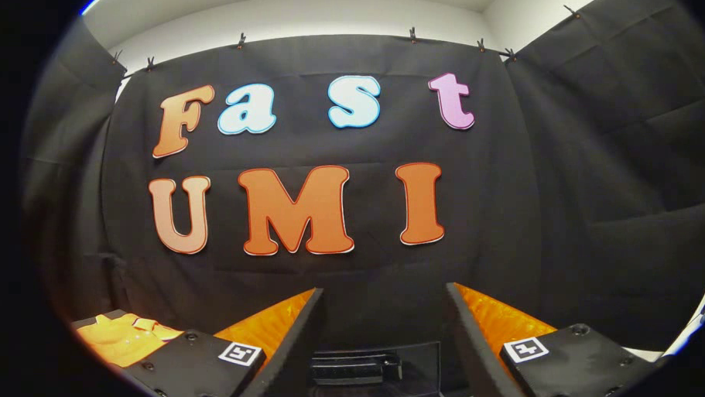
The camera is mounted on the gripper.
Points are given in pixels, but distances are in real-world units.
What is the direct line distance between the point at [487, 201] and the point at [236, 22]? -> 190.9 cm
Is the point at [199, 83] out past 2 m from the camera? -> No
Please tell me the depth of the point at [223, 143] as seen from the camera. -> 81.7 cm
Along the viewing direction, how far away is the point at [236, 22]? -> 109.7 cm
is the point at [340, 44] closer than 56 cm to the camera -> No
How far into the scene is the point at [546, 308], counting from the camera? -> 73.0 cm
